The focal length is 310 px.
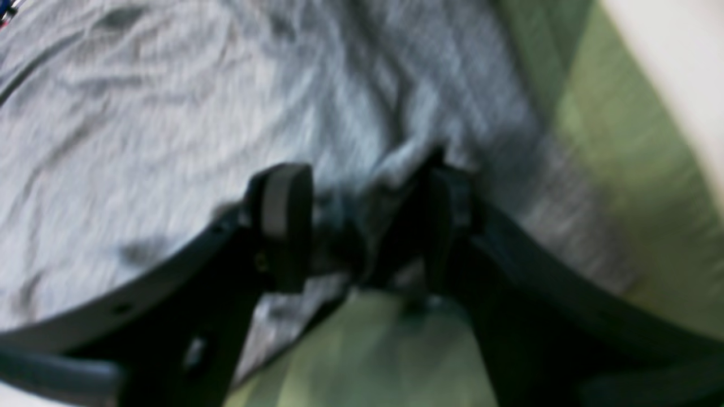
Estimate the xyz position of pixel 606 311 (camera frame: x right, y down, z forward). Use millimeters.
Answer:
(41, 18, 53)

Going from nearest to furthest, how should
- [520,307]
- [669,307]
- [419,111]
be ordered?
[520,307] < [669,307] < [419,111]

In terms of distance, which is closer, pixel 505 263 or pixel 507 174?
pixel 505 263

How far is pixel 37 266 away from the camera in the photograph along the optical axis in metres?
0.186

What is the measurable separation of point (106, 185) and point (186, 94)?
0.243 ft

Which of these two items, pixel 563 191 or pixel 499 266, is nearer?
pixel 499 266

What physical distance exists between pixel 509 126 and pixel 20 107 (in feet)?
1.132

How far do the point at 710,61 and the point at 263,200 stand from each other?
0.587ft

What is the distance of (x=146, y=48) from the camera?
0.202 m

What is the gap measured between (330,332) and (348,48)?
13.3 cm

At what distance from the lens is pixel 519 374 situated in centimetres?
6.6

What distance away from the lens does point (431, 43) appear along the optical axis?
150mm

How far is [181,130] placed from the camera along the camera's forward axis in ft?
0.594

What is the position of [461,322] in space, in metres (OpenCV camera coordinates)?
(0.033, 0.040, 0.104)

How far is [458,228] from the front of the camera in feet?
0.266

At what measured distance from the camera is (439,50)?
0.148m

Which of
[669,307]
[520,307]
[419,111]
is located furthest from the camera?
[419,111]

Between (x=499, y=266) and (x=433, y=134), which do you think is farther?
(x=433, y=134)

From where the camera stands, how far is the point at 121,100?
201mm

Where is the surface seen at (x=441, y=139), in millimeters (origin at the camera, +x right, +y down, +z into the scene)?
(34, -28, 134)

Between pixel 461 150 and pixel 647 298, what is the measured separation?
0.268ft

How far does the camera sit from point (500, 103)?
135mm

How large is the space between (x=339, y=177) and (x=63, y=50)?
251mm
